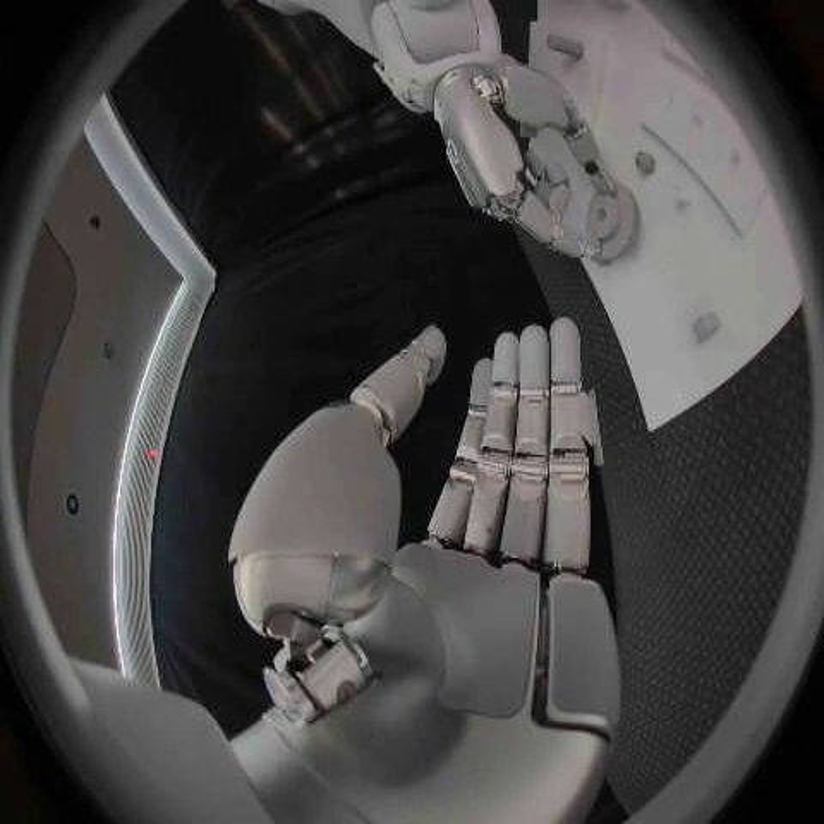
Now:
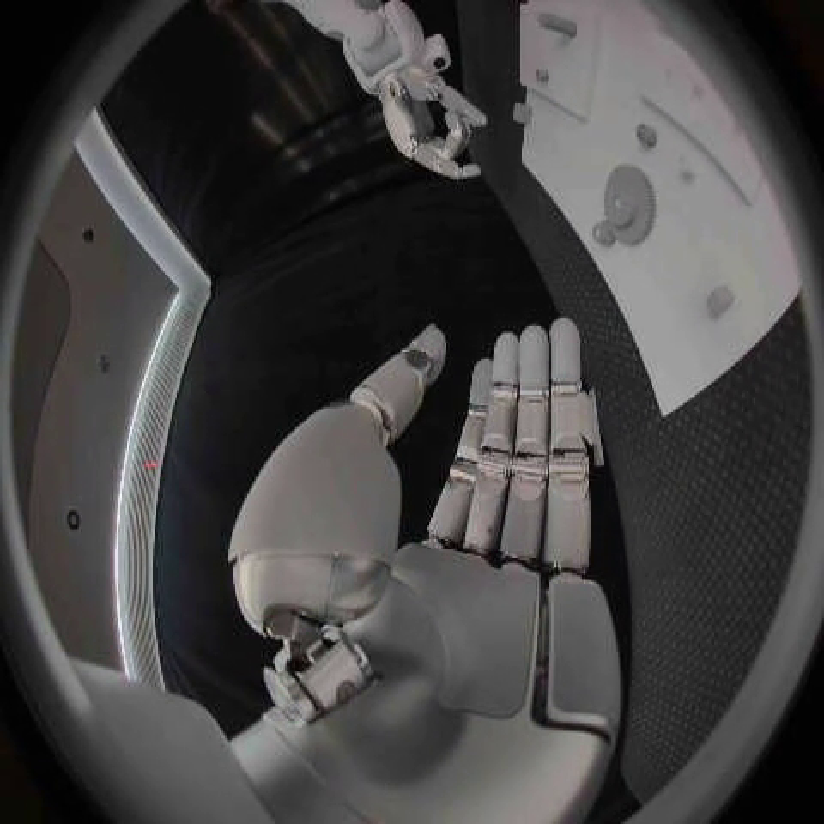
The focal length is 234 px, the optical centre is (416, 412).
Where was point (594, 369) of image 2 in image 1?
[587, 380]
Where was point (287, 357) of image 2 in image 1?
[290, 354]
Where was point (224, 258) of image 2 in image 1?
[228, 252]
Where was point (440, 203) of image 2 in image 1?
[444, 207]
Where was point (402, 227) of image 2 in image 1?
[406, 229]
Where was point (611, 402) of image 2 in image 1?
[603, 413]
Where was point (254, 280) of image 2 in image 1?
[259, 275]
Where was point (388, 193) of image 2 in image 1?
[393, 194]
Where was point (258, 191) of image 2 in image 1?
[264, 187]
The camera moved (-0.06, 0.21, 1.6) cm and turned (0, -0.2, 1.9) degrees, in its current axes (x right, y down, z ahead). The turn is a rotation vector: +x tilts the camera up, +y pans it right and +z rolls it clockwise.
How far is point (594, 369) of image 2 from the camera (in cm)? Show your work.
Match in image 1: (587, 380)
Lens distortion: too large to triangulate
Depth by eye ≈ 27.3 cm
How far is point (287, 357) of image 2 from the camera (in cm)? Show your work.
Match in image 1: (290, 354)
Lens distortion: too large to triangulate
Depth by eye ≈ 81.8 cm
